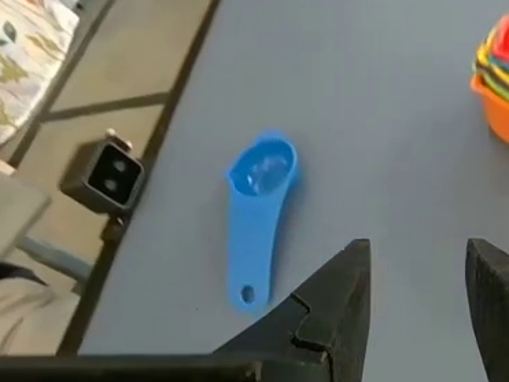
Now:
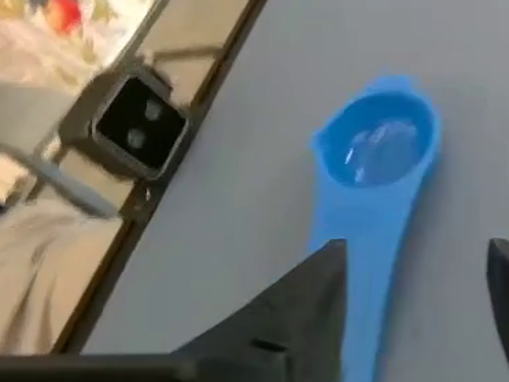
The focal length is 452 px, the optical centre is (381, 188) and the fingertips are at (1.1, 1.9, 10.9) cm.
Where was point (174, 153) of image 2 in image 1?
[135, 191]
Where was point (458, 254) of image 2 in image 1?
[313, 229]
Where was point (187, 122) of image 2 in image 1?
[142, 170]
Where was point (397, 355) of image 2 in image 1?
[283, 282]
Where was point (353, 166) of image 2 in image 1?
[252, 185]
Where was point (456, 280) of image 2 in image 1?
[313, 242]
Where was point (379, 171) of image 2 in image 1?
[266, 186]
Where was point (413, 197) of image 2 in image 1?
[283, 197]
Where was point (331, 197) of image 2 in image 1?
[239, 204]
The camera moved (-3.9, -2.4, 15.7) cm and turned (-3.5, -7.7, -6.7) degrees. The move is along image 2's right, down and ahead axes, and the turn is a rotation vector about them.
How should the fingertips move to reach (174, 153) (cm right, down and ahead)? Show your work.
Match in image 1: (135, 191)
Lens distortion: small, but there's too little parallax to triangulate reliably
Estimated depth ≈ 27.2 cm
Right of the camera = (x − centre x) × depth ÷ focal length = (174 − 381) × 27.2 ÷ 452 = -12.5 cm
Down from the camera = (y − centre y) × depth ÷ focal length = (153 − 188) × 27.2 ÷ 452 = -2.1 cm
From the fingertips = (right, down, depth) − fingertips = (-12.5, -2.1, 27.2) − (1.1, 1.9, 10.9) = (-13.6, -4.0, 16.3) cm
Between the fingers? no
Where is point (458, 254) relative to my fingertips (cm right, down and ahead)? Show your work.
Match in image 1: (313, 229)
Lens distortion: small
Without the rotation = (313, 229) rotated by (3.5, 7.7, 6.7) degrees = (372, 196)
Shift in x = 372 − 458 = -86 px
Pixels from centre = 372 − 381 = -9 px
Depth = (focal length × move right − pixels from centre × move ahead) ÷ shift = (452 × (-3.9) − (-9) × 15.7) ÷ (-86) = (-1762.8 − (-141.3)) ÷ (-86) = -1621.5 ÷ (-86) = 18.9 cm
Right of the camera = (x − centre x) × depth ÷ focal length = (458 − 381) × 18.9 ÷ 452 = 3.2 cm
Down from the camera = (y − centre y) × depth ÷ focal length = (254 − 188) × 18.9 ÷ 452 = 2.8 cm
From the fingertips = (right, down, depth) − fingertips = (3.2, 2.8, 18.9) − (1.1, 1.9, 10.9) = (2.1, 0.9, 8.0) cm
Between the fingers? no
